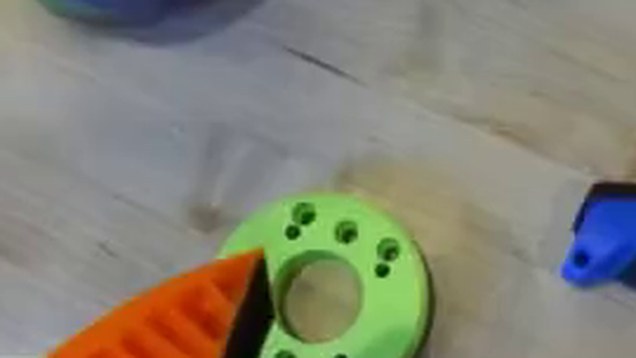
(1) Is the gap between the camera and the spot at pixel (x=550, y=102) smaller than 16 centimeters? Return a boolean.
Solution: false
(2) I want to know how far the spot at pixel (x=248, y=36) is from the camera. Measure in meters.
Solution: 0.407
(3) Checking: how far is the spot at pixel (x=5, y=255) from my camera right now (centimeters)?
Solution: 39.8
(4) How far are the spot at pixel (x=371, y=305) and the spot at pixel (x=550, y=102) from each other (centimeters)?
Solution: 12.1
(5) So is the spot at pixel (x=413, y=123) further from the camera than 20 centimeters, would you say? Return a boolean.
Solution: true
